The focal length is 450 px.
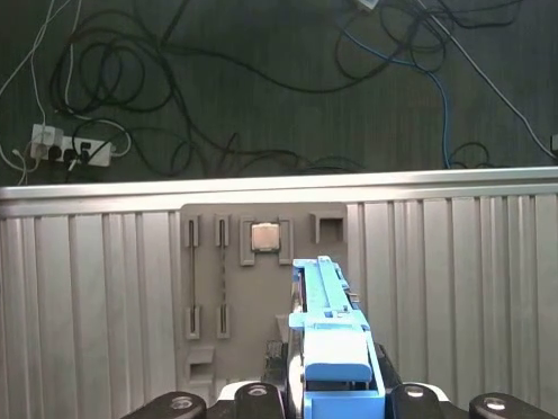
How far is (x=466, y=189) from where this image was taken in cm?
57.8

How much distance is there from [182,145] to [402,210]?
2.996 ft

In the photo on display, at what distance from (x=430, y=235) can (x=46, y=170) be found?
115.3 centimetres

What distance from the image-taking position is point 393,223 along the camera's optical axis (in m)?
0.575

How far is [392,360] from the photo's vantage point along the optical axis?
0.582 m

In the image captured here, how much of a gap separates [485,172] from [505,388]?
291mm

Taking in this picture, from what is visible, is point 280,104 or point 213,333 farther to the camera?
point 280,104

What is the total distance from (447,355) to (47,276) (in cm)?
51.6

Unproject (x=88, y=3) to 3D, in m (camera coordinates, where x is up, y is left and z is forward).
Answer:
(0.612, 0.567, 1.317)

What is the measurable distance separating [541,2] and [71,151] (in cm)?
154.3

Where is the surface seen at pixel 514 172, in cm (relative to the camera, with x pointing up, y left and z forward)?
(4.9, -31.7, 58.1)

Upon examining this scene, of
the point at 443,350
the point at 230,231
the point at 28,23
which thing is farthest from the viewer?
the point at 28,23

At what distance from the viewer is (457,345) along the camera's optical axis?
585mm

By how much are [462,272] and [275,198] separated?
26.7cm

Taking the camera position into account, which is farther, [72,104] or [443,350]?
[72,104]

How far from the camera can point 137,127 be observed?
52.68 inches

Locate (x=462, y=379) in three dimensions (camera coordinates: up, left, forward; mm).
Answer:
(-225, -245, 587)

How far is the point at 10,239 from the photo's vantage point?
548mm

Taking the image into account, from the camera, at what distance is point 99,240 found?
1.820 feet

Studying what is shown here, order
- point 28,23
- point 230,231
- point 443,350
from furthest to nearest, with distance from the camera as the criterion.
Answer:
point 28,23 > point 443,350 > point 230,231

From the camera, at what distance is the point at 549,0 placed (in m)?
1.376

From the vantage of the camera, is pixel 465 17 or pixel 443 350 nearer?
pixel 443 350

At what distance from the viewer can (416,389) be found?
115 millimetres
